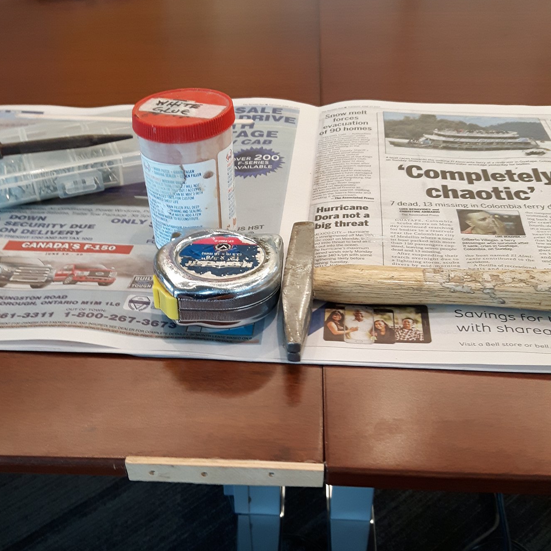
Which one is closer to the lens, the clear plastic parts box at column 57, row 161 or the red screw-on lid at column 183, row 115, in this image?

The red screw-on lid.

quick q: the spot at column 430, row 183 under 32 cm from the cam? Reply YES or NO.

NO.

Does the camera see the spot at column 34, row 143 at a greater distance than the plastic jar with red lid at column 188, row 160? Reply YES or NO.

YES.

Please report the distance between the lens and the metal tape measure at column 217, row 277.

57.9 cm.

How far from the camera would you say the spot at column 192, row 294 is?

57.6 cm.

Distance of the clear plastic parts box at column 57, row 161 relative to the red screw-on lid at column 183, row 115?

18.5 cm.

